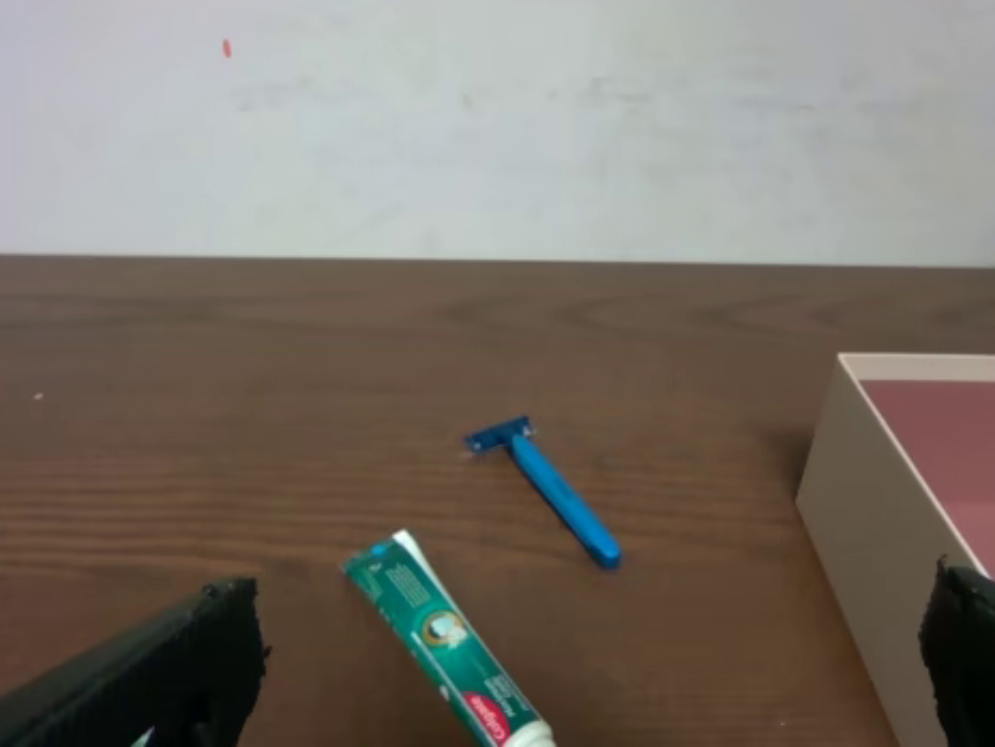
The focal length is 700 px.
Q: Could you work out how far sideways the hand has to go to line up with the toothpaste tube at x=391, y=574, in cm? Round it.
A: left 8 cm
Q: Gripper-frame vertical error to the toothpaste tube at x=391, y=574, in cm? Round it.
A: down 14 cm
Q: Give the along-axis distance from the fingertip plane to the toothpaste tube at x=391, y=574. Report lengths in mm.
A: 157 mm
